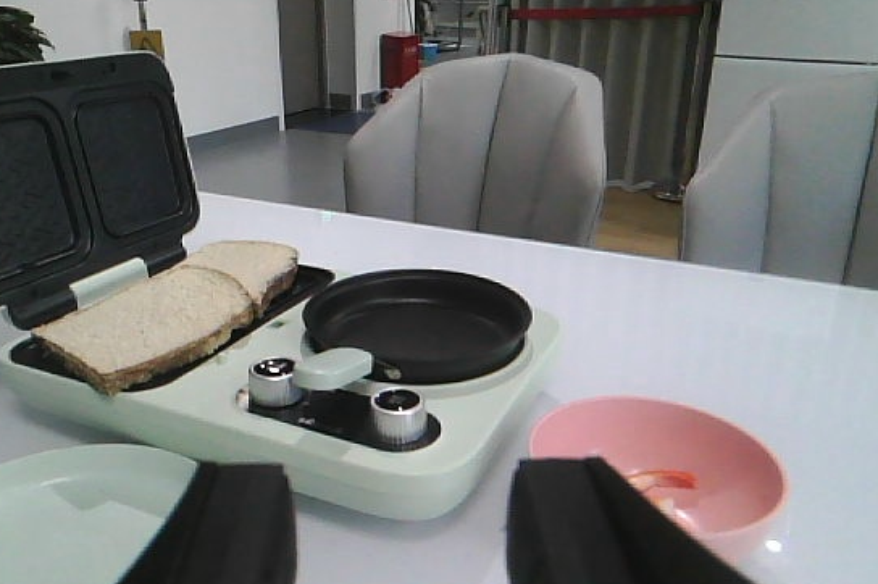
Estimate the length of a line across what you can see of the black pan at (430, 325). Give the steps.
True size ~ 15.5 cm
Edge pixels: (305, 326), (526, 326)
Size in the image = 526 - 305 = 221 px
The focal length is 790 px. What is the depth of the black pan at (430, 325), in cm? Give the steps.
Depth = focal length * true size / size in the image = 790 * 15.5 / 221 = 55.4 cm
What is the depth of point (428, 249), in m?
0.935
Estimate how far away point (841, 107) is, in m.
1.181
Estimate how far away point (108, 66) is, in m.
0.657
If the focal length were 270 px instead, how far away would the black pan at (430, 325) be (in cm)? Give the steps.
Depth = focal length * true size / size in the image = 270 * 15.5 / 221 = 18.9 cm
